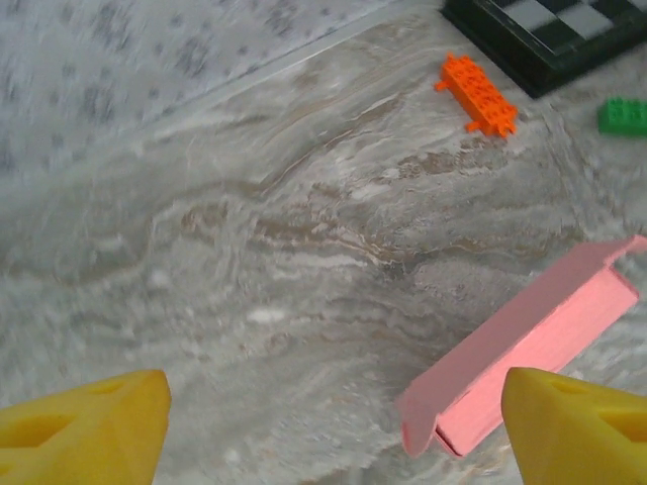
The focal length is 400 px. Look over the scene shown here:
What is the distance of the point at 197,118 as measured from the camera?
0.454 metres

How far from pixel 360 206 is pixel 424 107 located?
5.64 inches

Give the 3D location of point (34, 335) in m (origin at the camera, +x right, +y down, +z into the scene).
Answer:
(-0.270, 0.085, 0.361)

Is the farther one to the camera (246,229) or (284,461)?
(246,229)

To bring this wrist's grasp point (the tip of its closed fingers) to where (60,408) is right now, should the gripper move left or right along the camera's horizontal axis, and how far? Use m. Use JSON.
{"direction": "left", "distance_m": 0.050}

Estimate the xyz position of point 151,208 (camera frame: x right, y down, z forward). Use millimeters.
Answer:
(-183, -36, 408)

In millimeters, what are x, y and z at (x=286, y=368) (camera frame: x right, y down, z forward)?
(-35, 106, 335)

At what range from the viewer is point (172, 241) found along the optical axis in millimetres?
391

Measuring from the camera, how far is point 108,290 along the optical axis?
1.227 ft

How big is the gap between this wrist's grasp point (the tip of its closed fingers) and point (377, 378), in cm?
24.9

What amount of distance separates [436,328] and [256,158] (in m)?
0.251

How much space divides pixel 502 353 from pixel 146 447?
0.595 feet

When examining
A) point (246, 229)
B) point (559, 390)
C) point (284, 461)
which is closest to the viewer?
point (559, 390)

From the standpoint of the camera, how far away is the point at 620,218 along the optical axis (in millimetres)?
369

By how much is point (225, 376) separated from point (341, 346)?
10.1 cm

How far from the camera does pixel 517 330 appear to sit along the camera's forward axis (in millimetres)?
217

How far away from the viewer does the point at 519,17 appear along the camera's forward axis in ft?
1.402

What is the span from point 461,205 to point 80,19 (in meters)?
0.393

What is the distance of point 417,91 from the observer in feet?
1.470

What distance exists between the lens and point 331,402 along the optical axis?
32.2cm

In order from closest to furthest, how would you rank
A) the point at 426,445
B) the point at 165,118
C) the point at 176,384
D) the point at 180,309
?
the point at 426,445
the point at 176,384
the point at 180,309
the point at 165,118

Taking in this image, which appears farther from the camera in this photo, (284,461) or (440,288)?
(440,288)

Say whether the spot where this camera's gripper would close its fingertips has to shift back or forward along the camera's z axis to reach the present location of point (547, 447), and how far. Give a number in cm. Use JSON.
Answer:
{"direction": "back", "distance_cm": 1.8}

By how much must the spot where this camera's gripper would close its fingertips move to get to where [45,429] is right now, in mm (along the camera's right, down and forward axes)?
(-53, -1, -21)

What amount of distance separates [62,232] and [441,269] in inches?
14.97

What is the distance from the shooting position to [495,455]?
29.8 cm

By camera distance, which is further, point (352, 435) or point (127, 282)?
point (127, 282)
